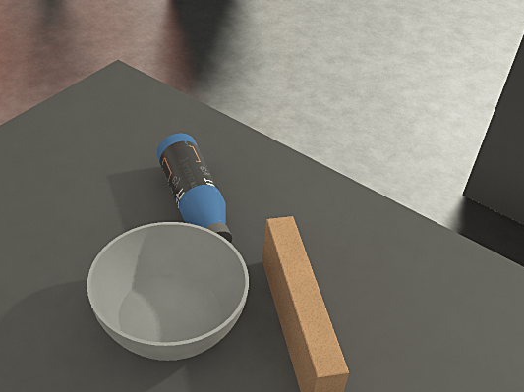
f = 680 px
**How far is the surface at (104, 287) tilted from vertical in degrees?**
around 23 deg

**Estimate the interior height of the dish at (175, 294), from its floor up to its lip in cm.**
around 5 cm

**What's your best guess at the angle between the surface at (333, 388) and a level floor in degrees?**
around 90 deg

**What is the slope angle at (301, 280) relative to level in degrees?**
around 0 deg

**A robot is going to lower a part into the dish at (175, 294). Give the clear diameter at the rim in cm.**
around 14 cm

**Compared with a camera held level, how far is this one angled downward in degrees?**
around 42 deg

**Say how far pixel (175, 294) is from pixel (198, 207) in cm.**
around 10 cm

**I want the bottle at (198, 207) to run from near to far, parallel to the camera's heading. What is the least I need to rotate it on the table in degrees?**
around 25 deg

